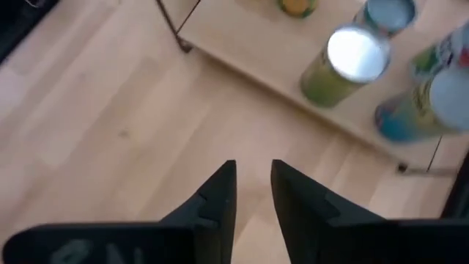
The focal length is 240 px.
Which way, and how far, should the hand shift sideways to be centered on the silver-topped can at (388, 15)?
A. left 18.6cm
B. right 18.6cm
B.

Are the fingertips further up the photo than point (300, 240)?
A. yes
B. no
A.

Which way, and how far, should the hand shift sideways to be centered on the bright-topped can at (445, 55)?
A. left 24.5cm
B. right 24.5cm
B.

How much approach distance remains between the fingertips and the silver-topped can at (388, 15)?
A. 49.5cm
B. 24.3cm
B.

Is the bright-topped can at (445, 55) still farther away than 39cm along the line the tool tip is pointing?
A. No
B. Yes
A.

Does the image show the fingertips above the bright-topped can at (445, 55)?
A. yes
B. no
B.

